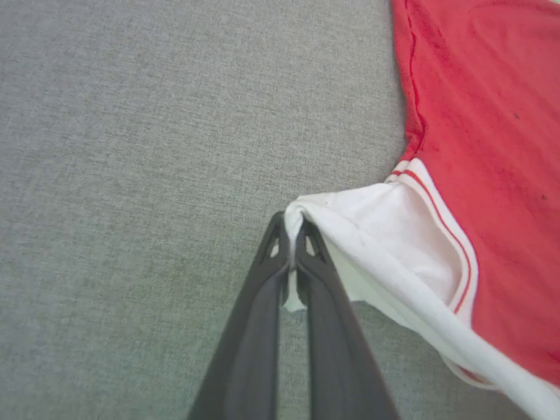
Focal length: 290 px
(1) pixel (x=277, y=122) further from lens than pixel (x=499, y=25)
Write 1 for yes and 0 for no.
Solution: 0
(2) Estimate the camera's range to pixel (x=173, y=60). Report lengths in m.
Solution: 0.150
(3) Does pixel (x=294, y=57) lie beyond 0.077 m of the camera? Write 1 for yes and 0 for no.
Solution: 1
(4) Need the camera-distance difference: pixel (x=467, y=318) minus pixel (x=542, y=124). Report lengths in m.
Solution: -0.048
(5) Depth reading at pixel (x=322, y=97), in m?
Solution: 0.158
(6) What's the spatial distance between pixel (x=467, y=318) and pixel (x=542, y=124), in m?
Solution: 0.148
